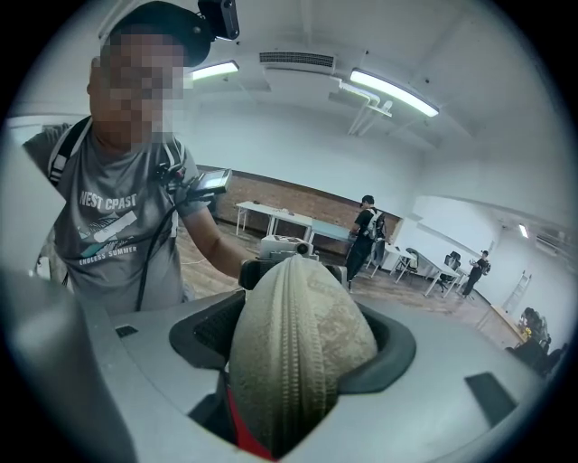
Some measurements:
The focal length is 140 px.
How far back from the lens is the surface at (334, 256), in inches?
144 inches
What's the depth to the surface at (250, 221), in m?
3.83 metres
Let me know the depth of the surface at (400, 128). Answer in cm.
194 centimetres
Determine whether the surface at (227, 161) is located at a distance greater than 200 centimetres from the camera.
Yep
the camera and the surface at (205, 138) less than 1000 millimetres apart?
Nope
